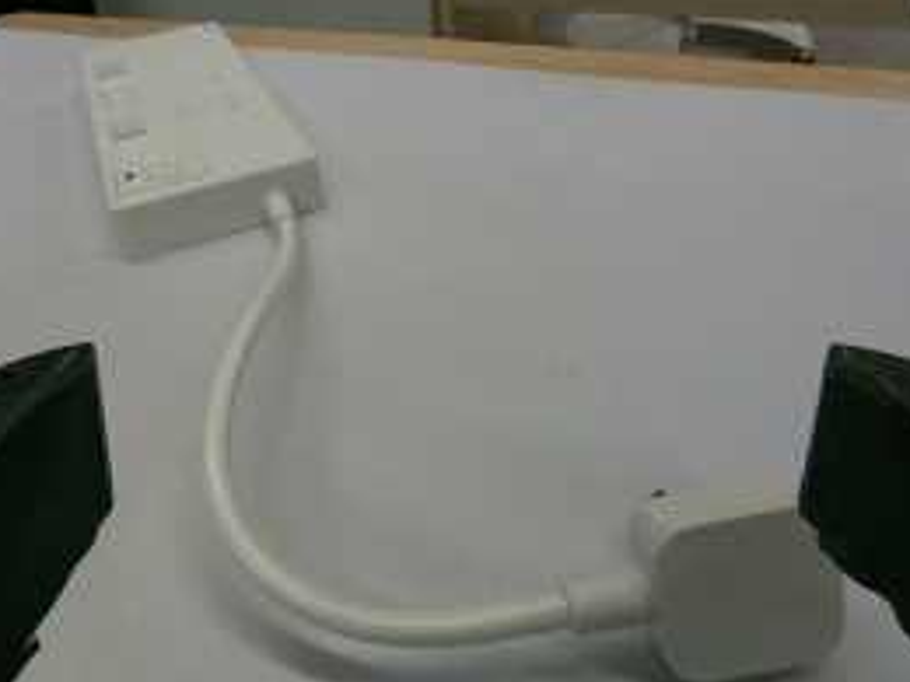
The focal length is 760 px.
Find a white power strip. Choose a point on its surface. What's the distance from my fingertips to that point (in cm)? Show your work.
Where the fingertips would meet: at (443, 365), depth ≈ 11.2 cm
White power strip: at (201, 145), depth ≈ 33.0 cm
Ahead = object depth − fingertip depth = 33.0 − 11.2 = 21.8 cm
Right of the fingertips ≈ -8.8 cm
Down from the fingertips ≈ -8.3 cm
Distance = √(ahead² + right² + down²) = √(21.8² + (-8.8)² + (-8.3)²) = 24.9 cm
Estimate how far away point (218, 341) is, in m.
0.261
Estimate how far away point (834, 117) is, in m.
0.350
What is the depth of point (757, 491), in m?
0.147
